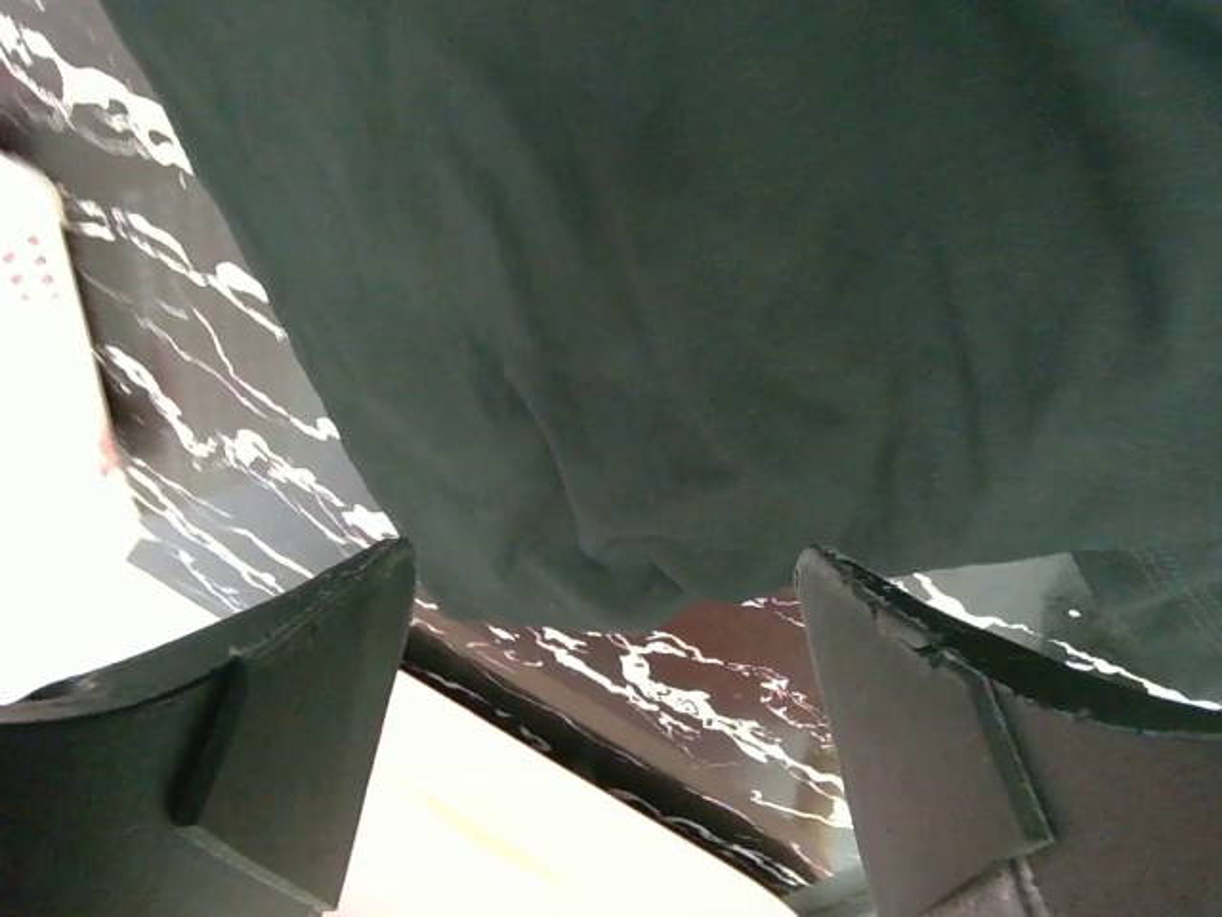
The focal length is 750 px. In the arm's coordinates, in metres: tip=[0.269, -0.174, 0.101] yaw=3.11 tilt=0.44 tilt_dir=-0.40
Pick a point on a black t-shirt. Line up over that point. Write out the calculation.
Black t-shirt: at (669, 295)
Going straight down, the gripper lands at: (737, 341)
Gap right in the picture ~ -0.021 m
Gap up in the picture ~ 0.009 m
Picture right, in the arm's axes = (cos(yaw), sin(yaw)) = (cos(3.11), sin(3.11)) = (-1.000, 0.032)
Picture up, in the arm's axes = (-sin(yaw), cos(yaw)) = (-0.032, -1.000)
Move = gap right * picture right + gap up * picture up = -0.021 * (-1.000, 0.032) + 0.009 * (-0.032, -1.000) = (0.021, -0.010) m
Target = tip + move = (0.269, -0.174) + (0.021, -0.010) = (0.290, -0.184) m
Distance to move = sqrt(0.021**2 + (-0.010)**2) = 0.023 m
Lined up before the move (within 0.02 m)? 0.023 >= 0.02, so no
